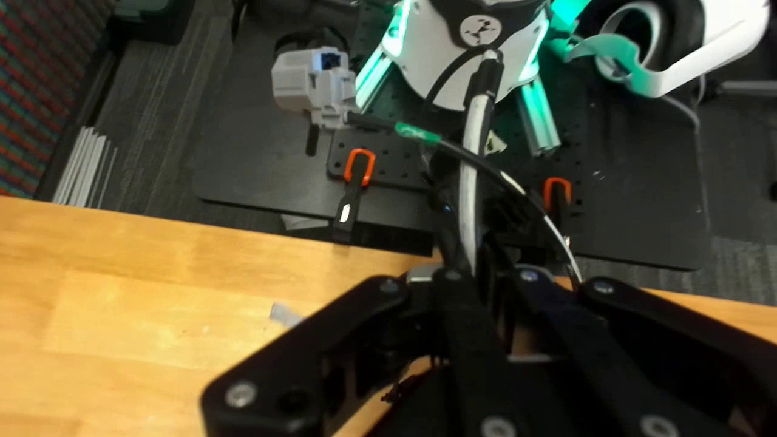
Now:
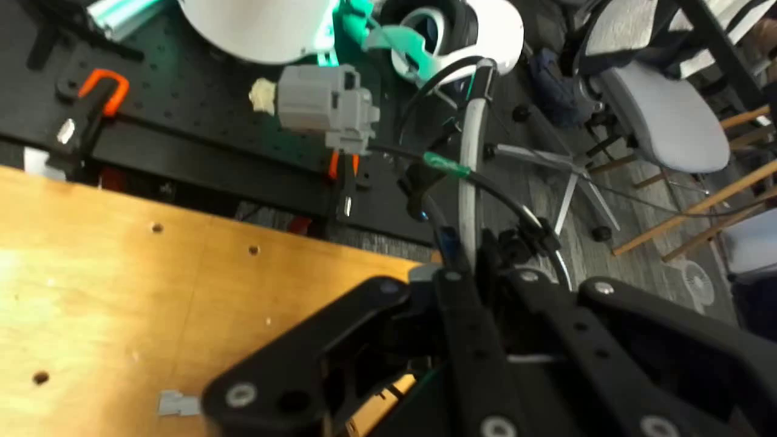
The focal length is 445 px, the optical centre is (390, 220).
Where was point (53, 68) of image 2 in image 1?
[322, 151]
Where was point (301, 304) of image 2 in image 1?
hidden
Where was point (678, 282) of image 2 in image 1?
out of view
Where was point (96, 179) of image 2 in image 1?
[361, 236]
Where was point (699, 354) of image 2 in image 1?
on the gripper
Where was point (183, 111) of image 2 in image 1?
[415, 170]
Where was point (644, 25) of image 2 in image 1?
out of view
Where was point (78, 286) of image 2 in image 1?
hidden
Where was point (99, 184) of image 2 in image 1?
[364, 239]
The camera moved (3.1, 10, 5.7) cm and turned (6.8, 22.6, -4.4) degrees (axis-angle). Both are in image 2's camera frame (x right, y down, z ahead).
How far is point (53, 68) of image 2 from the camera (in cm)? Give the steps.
Match in image 1: (322, 151)
Lens distortion: small
Without the rotation = (322, 151) rotated by (-6.8, -22.6, 4.4) degrees = (127, 185)
Parallax in y = 185 - 68 = 117 px
Pixels from centre = 185 - 220 = -35 px
Depth = (focal length × move down - pixels from centre × move ahead) / parallax = (445 × 10 - (-35) × 5.7) / 117 = (4450 - (-199.5)) / 117 = 4649.5 / 117 = 39.7 cm
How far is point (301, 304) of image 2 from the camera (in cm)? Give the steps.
Match in image 1: hidden, so can't triangulate
Estimated depth ≈ 41.2 cm
